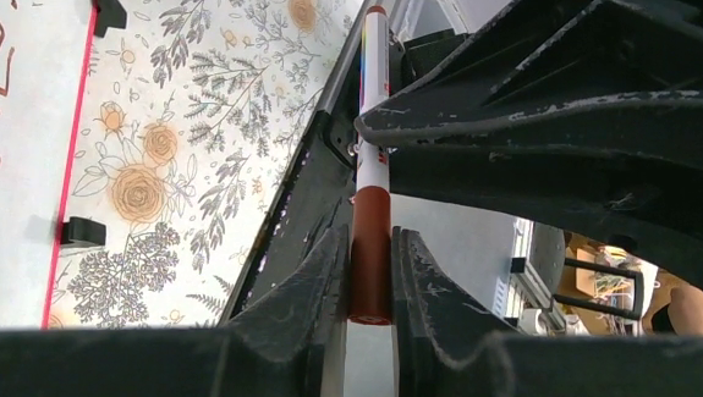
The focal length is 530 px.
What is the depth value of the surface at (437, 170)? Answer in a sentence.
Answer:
Seen from the camera, the surface at (437, 170) lies at a depth of 16.4 centimetres.
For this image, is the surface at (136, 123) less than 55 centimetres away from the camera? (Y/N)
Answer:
Y
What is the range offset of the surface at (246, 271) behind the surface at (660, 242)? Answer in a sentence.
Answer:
The difference in camera distance, the surface at (246, 271) minus the surface at (660, 242), is 30.8 centimetres.
